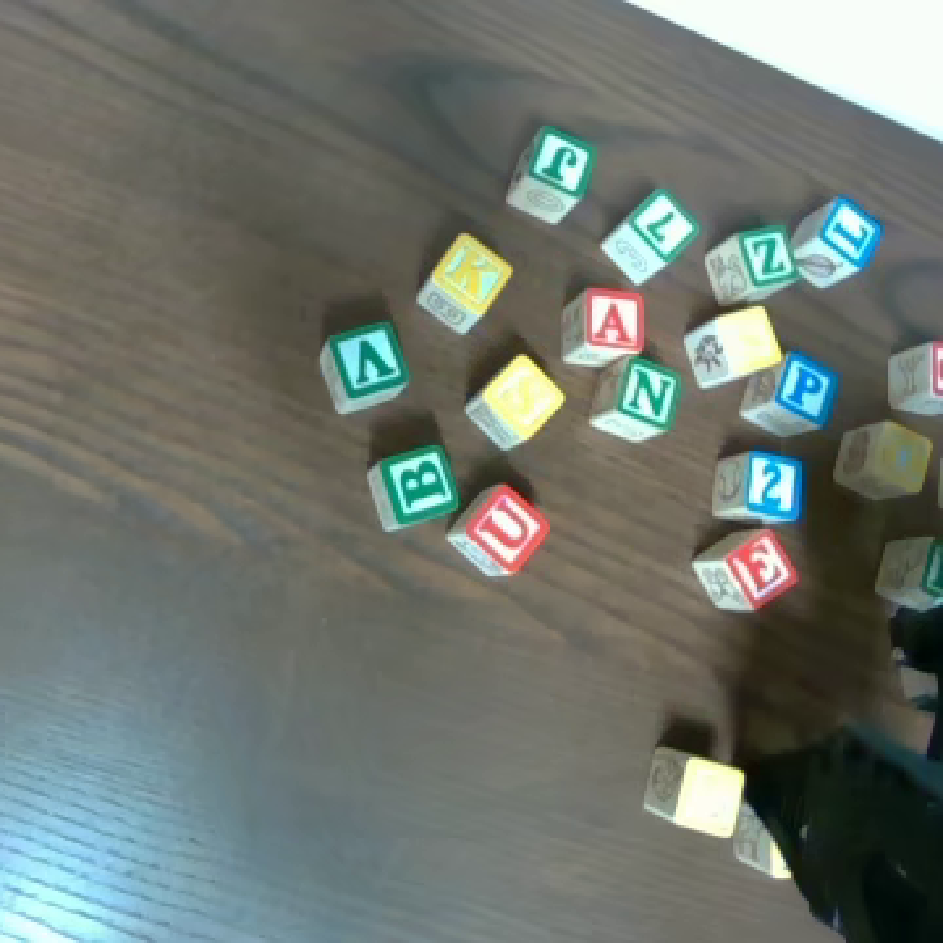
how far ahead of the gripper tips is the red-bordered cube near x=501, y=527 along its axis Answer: about 0.260 meters
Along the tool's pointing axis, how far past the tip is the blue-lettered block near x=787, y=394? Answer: about 0.325 meters
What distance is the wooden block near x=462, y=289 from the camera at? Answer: about 0.394 meters
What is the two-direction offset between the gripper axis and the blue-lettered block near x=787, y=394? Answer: right 0.197 meters, down 0.078 meters
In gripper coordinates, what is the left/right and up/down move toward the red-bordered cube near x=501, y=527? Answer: right 0.050 meters, down 0.117 meters
